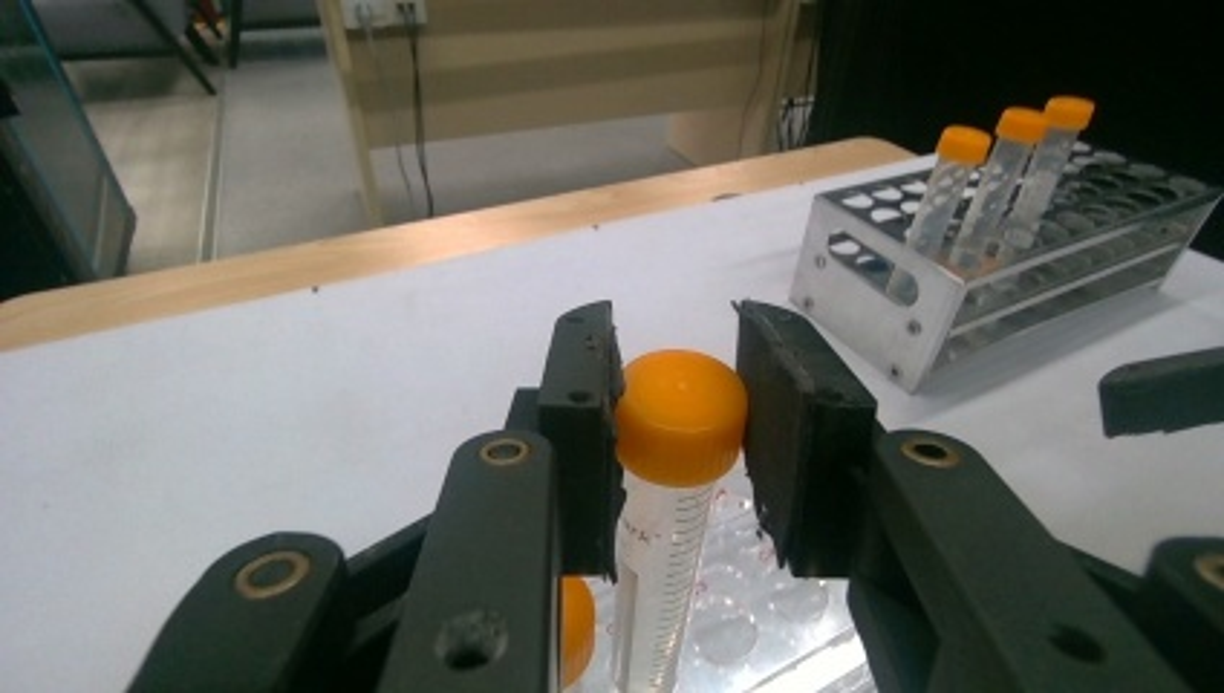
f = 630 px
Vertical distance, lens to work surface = 223mm.
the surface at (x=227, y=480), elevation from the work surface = 0mm.
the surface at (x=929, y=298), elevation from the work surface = 56mm.
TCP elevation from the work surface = 153mm.
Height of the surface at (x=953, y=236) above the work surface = 73mm.
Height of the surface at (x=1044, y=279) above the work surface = 50mm.
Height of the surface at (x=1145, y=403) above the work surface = 95mm.
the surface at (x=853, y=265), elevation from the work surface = 45mm.
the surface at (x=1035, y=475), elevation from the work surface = 0mm.
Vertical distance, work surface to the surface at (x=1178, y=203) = 74mm.
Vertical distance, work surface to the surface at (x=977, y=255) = 73mm.
